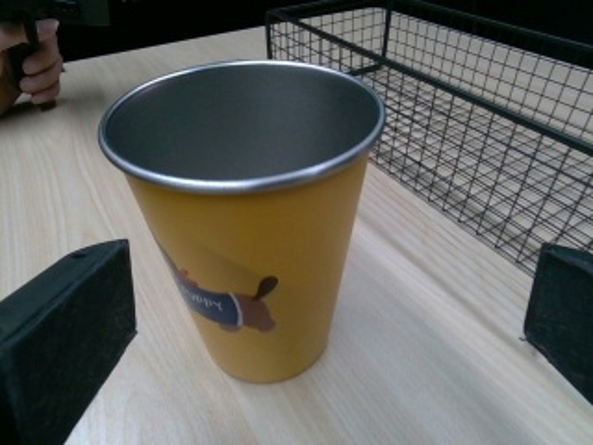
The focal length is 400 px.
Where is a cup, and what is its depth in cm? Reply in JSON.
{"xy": [238, 139], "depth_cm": 16.9}
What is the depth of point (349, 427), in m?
0.16
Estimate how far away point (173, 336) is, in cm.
19.2
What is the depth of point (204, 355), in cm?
18.5
